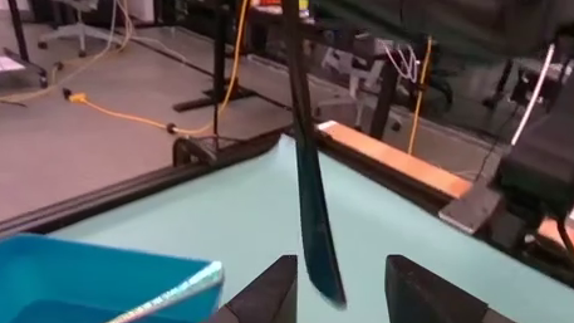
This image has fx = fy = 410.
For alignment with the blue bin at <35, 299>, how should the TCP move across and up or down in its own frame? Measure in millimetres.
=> Move 248 mm left and 150 mm down.
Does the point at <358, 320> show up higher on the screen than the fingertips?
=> No.
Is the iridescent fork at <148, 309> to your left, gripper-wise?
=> yes
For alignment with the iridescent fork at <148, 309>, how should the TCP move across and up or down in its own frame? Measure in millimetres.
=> Shift 130 mm left and 132 mm down.
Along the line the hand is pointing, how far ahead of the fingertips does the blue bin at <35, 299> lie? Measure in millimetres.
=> Approximately 209 mm.
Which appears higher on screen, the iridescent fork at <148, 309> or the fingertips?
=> The fingertips are higher in the photo.
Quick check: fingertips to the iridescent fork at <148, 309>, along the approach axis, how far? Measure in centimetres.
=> Estimated 16.9 cm.
